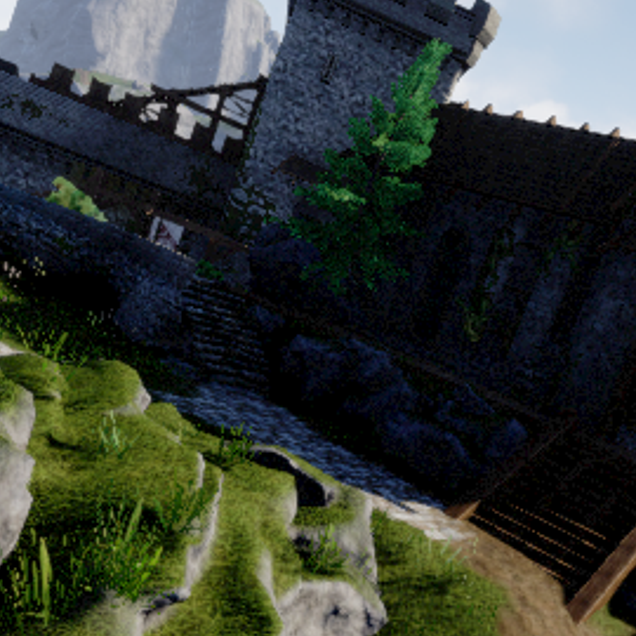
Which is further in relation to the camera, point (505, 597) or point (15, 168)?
point (15, 168)

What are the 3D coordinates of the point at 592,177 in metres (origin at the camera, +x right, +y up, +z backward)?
(8.86, 4.39, -24.24)

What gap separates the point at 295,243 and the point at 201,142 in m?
23.0

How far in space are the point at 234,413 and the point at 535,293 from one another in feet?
39.2

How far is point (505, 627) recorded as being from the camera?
433 inches

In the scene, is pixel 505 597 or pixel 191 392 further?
pixel 191 392

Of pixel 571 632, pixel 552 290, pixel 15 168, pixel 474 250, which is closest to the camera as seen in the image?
pixel 571 632

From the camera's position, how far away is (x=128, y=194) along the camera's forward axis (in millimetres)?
45909

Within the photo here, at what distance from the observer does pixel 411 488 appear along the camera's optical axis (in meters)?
15.3

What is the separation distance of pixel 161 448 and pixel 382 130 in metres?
18.3

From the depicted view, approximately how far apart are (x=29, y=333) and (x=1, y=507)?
10011 millimetres

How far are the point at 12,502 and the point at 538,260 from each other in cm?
2025

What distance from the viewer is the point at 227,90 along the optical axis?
47118 mm

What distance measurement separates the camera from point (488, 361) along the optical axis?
24.5 meters

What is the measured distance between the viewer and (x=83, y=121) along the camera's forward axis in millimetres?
44665

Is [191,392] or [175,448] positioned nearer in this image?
[175,448]

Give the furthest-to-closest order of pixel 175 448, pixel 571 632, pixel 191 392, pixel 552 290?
1. pixel 552 290
2. pixel 191 392
3. pixel 571 632
4. pixel 175 448

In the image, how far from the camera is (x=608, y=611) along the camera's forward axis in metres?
12.5

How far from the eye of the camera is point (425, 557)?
39.0 feet

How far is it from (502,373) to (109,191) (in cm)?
2632

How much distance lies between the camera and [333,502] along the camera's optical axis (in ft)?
38.2

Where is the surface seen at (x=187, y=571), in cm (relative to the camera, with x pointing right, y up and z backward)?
(-130, -257, -743)

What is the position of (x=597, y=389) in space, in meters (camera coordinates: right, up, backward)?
(7.44, -1.95, -19.41)
